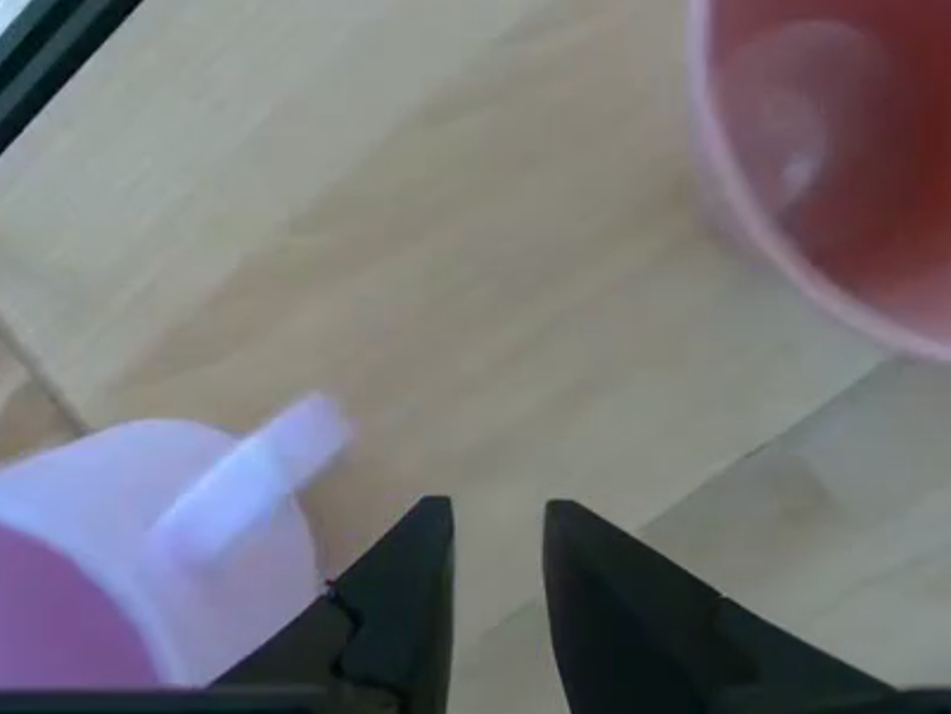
1. Which way, up or down in its own camera frame, should the end effector shift to point directly at the red-pink cup at (x=947, y=155)? Use a full sentence.
For the jaws to point directly at the red-pink cup at (x=947, y=155), the camera frame direction is up.
2. Would the gripper still be short of the red-pink cup at (x=947, y=155) after advancing 4.8 centimetres in the direction it points?
yep
3. How far is the red-pink cup at (x=947, y=155) displaced sideways from the gripper fingers? Use a full sentence.
Seen from the wrist camera, the red-pink cup at (x=947, y=155) is offset from the fingertips by 11.1 centimetres right.
